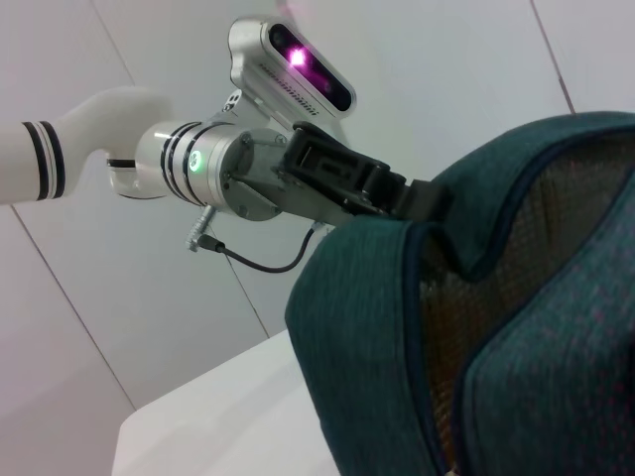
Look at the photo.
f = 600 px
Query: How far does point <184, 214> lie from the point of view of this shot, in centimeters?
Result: Approximately 124.1 cm
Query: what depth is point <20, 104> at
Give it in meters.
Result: Approximately 1.166 m
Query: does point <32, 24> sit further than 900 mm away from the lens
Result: Yes
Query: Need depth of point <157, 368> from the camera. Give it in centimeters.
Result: Approximately 131.4 cm
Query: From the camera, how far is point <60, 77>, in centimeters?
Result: Approximately 117.1 cm
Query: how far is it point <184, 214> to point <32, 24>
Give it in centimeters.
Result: Approximately 45.5 cm
